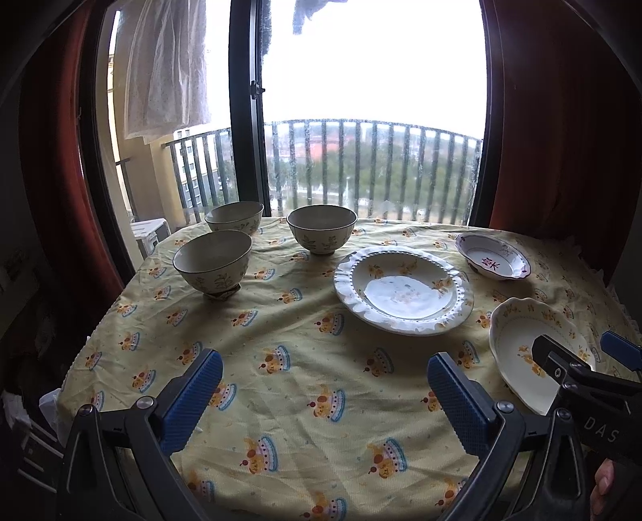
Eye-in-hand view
Looking from the camera, how much further away is the surface at [356, 307] than the surface at [426, 393]?
Answer:
6.7 centimetres
How far from the camera would you say the surface at [318, 431] is?
Answer:
20.2 centimetres
How far are the surface at [379, 209] and the surface at [318, 431] from each other?
Answer:
73.7 centimetres
Compared to the surface at [379, 209], how much farther from the lens is the surface at [214, 83]?
Answer:
26.5 centimetres
Do you think the surface at [160, 227] or the surface at [406, 471] is closer to the camera?
Answer:
the surface at [406, 471]
Now find how far the surface at [406, 471] is from the surface at [426, 393].
Answer:
8.9 centimetres
From the surface at [160, 227], how far is the surface at [356, 307]?
Answer:
162.6 centimetres
